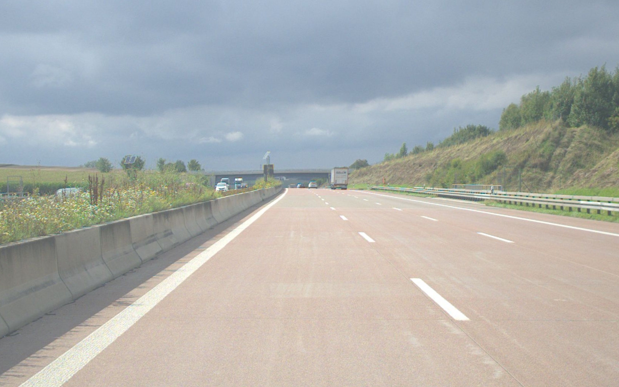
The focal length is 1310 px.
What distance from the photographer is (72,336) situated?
12.6 m

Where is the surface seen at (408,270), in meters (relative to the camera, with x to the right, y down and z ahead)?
(1.65, 1.29, 21.83)

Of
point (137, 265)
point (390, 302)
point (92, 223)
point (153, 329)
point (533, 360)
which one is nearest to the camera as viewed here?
point (533, 360)

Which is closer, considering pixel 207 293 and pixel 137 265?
pixel 207 293

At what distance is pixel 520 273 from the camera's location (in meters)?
21.7

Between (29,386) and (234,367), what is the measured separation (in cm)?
174

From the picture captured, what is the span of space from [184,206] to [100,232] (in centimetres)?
1338

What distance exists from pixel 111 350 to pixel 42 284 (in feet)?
11.2

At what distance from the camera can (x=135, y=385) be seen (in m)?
9.60

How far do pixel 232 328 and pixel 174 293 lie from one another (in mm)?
4094

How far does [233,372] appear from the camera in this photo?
406 inches

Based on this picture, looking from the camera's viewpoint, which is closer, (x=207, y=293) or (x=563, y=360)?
(x=563, y=360)

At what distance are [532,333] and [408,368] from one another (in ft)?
9.59

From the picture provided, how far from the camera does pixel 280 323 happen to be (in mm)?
13828

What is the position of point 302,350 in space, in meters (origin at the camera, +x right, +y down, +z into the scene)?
(-0.07, 1.40, 11.71)

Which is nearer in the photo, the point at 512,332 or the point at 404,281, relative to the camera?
the point at 512,332

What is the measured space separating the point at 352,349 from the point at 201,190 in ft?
89.9

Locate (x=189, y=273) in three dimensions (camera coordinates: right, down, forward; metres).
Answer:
(-1.92, 1.28, 20.80)

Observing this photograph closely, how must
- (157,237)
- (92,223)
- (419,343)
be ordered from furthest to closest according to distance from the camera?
(157,237) → (92,223) → (419,343)

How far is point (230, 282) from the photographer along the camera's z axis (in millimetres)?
19185

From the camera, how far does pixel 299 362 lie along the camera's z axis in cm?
1091

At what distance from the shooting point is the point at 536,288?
740 inches

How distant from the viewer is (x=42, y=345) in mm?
11881
